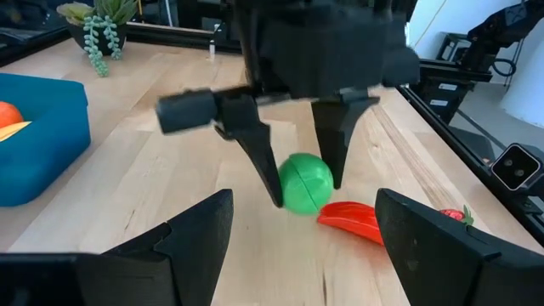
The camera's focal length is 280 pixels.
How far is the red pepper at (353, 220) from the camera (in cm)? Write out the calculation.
True size ≈ 2.7 cm
Edge pixels: (350, 231), (360, 203)
Size in the image = √((360 - 350)² + (231 - 203)²) = 30 px
Distance from the camera = focal length · true size / size in the image = 280 · 2.7 / 30 = 25.2 cm
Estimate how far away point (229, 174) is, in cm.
29.5
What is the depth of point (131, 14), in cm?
52.1
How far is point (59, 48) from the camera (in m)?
0.524
